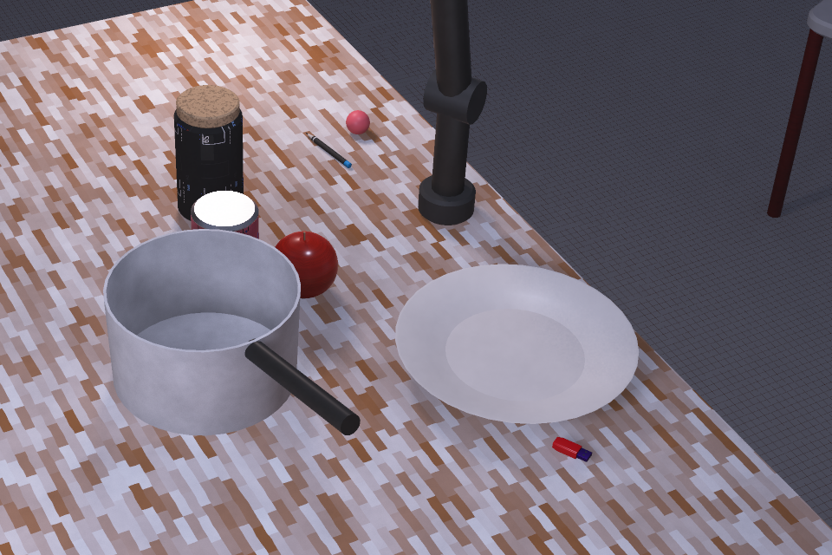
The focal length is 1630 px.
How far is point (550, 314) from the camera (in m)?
1.835
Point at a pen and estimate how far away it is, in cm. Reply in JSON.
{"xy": [330, 151], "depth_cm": 206.3}
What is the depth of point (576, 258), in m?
3.192
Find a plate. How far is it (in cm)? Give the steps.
Position in the image: (516, 343)
Edge pixels: (396, 337), (638, 350)
Apparent size = sqrt((638 - 396)^2 + (350 - 337)^2) = 242 px
Real size ≈ 26.3 cm
Depth = focal length * real size / apparent size = 1630 * 26.3 / 242 = 177.1 cm
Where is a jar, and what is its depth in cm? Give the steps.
Position in the image: (207, 144)
Edge pixels: (175, 153), (242, 152)
Apparent size = sqrt((242 - 175)^2 + (153 - 152)^2) = 67 px
Real size ≈ 7.7 cm
Depth = focal length * real size / apparent size = 1630 * 7.7 / 67 = 187.3 cm
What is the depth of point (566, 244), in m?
3.227
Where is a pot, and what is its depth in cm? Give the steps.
Position in the image: (206, 312)
Edge pixels: (231, 231), (231, 431)
Apparent size = 431 - 231 = 200 px
Real size ≈ 22.1 cm
Depth = focal length * real size / apparent size = 1630 * 22.1 / 200 = 180.1 cm
